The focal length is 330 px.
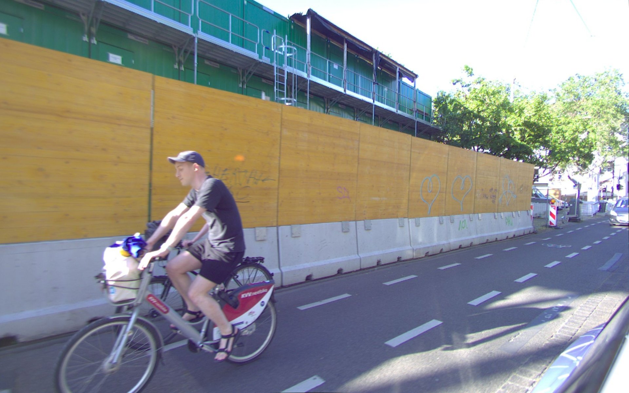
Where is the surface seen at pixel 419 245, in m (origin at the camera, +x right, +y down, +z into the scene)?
(2.78, 1.28, 8.28)

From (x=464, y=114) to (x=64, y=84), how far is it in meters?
22.0

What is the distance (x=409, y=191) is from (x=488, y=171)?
16.1ft

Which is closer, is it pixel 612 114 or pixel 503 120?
pixel 503 120

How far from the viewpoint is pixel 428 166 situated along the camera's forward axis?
8.77 m

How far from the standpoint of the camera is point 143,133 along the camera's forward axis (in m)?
4.20

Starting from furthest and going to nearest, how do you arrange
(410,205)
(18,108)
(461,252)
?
(461,252)
(410,205)
(18,108)

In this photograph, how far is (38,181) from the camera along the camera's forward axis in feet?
11.6

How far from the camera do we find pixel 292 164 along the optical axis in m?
5.72

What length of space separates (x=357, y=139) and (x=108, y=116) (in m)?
4.45

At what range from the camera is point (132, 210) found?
164 inches

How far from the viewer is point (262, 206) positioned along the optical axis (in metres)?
5.40

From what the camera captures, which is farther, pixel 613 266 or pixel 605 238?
pixel 605 238

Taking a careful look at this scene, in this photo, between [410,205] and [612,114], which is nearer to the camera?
[410,205]

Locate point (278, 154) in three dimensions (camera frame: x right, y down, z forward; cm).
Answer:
(-54, -63, 554)

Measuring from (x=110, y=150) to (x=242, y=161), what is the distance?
178 cm

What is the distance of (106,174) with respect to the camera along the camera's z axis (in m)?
3.95

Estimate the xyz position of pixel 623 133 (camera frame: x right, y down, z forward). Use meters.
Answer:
(53.25, -9.75, 55.20)

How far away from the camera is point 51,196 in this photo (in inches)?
142

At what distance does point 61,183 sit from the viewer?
3.67 m

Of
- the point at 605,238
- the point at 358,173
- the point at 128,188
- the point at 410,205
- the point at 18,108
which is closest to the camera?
the point at 18,108

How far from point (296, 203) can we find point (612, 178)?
72998mm

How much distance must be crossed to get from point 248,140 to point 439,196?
6258mm
